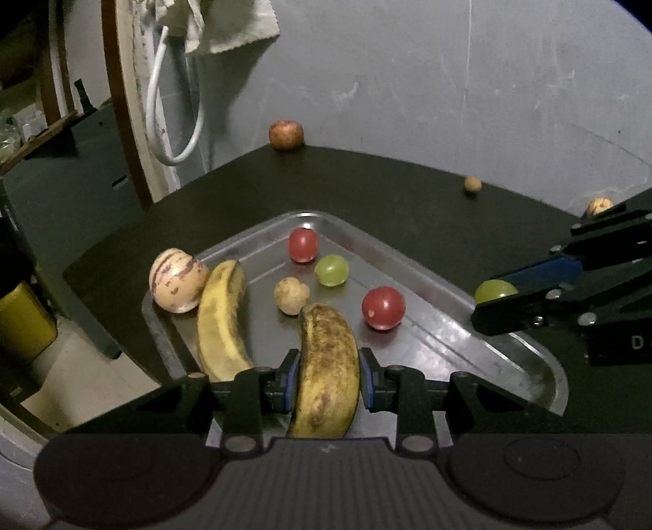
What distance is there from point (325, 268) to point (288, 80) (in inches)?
17.62

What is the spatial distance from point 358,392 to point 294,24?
580 mm

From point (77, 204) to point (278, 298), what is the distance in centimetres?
96.8

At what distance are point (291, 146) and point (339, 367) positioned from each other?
1.555 ft

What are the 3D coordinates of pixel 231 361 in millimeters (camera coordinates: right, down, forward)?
(-56, 45, 161)

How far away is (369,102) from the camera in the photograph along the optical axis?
17.60 inches

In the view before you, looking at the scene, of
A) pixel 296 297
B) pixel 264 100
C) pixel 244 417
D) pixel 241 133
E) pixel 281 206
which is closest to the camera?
pixel 244 417

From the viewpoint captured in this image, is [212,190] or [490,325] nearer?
[490,325]

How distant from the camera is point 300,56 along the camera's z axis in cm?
43.5

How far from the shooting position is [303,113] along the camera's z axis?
1.685ft

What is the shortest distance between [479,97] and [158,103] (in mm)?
662

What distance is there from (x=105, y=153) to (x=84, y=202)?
7.08 inches

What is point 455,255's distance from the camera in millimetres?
288

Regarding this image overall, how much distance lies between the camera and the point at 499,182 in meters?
0.424

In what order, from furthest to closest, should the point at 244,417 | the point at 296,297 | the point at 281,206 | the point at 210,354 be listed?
the point at 281,206 > the point at 296,297 > the point at 210,354 > the point at 244,417

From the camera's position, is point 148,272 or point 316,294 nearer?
point 316,294

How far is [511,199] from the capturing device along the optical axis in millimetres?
392

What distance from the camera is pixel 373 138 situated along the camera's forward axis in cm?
48.8

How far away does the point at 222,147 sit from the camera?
66.0 cm

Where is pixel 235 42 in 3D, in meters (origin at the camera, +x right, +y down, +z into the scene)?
(-0.177, -0.446, 0.410)

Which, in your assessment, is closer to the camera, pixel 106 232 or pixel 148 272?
pixel 148 272

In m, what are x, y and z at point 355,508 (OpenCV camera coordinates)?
(0.004, 0.036, 0.038)

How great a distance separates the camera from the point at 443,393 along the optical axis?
0.098 metres
